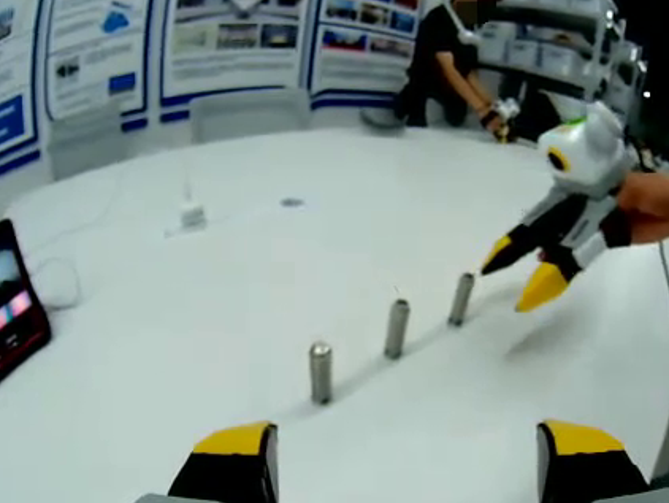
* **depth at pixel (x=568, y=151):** 225 mm
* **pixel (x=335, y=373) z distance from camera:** 261 mm
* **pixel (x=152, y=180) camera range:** 671 mm
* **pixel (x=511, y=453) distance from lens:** 186 mm
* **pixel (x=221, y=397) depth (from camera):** 236 mm
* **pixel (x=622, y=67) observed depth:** 1913 mm
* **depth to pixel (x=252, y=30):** 1747 mm
